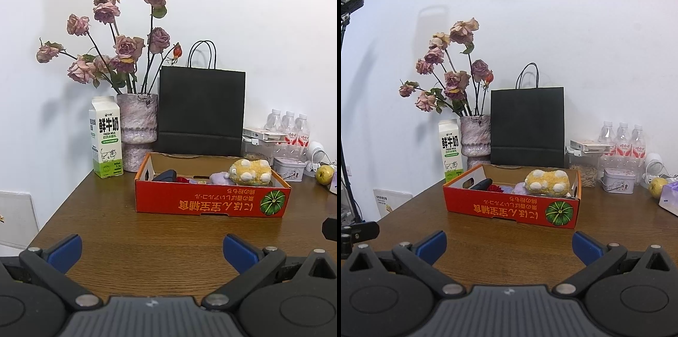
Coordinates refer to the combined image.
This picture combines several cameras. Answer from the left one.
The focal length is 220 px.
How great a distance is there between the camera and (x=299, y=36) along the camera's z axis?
24.85 inches

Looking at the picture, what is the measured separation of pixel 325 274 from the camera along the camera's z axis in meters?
0.071

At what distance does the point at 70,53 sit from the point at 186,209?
2.182 ft

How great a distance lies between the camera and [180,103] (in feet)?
2.058

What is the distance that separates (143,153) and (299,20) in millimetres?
803

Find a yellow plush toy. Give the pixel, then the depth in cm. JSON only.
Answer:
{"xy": [250, 172], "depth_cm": 45.1}

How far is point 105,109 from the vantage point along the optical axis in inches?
22.79

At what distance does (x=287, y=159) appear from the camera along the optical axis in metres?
0.686

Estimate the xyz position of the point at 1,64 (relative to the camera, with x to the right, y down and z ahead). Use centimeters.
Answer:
(-68.0, -45.0, 65.4)

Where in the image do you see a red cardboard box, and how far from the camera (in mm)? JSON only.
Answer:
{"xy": [210, 203], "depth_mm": 430}

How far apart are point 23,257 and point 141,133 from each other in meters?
0.577

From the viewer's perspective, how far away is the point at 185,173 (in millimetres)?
650

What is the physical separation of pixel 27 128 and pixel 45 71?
23.6 cm

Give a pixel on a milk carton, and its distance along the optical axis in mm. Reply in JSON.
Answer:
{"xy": [106, 138], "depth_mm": 597}

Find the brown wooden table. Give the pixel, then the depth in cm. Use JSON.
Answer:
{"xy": [154, 238], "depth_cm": 36.5}

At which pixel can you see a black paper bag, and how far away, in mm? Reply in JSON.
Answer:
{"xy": [201, 110], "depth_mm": 630}

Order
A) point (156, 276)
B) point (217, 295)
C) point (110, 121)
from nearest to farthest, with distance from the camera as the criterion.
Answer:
point (217, 295), point (156, 276), point (110, 121)

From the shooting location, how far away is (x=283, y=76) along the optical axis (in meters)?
0.689

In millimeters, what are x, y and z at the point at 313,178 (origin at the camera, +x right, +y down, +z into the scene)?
(534, 30, 692)

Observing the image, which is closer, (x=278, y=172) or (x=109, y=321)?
(x=109, y=321)

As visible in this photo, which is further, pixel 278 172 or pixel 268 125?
pixel 268 125

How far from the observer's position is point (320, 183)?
63.9cm
